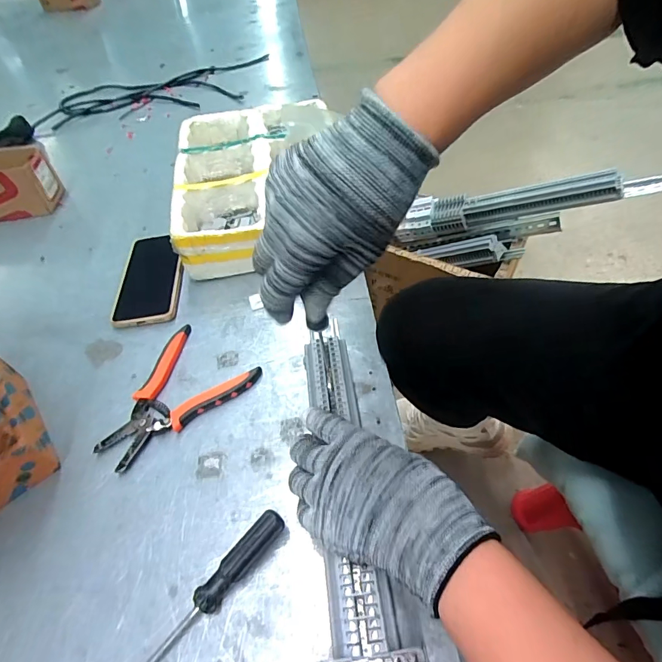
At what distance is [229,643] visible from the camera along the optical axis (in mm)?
297

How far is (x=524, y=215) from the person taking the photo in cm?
75.3

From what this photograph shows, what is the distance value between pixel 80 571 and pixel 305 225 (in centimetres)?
33.6

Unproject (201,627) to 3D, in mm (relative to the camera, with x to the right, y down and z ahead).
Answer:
(-97, 221, 304)

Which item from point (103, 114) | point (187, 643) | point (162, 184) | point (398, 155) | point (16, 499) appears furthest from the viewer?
point (103, 114)

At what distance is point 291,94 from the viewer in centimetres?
92.9

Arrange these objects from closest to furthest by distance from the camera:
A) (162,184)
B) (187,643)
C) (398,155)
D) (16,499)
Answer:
1. (398,155)
2. (187,643)
3. (16,499)
4. (162,184)

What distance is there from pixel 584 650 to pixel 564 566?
0.608 m

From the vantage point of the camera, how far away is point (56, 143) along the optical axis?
0.857 meters

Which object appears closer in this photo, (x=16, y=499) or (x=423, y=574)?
(x=423, y=574)

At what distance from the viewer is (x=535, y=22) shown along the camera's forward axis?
9.70 inches

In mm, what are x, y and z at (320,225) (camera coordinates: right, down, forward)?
(-6, -59, 226)

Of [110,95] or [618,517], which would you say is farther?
[110,95]

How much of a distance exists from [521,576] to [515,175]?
1584 mm

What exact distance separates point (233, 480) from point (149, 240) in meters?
0.391

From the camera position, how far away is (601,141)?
1.407 meters

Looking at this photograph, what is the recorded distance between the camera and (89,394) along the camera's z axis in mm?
438

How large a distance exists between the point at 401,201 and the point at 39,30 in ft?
5.776

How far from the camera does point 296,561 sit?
32.7 cm

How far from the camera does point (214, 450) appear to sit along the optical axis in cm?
39.2

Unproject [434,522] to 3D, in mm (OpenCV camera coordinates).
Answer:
(61, 114, 242)

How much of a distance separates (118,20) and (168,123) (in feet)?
2.916

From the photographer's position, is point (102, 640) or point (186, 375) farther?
point (186, 375)
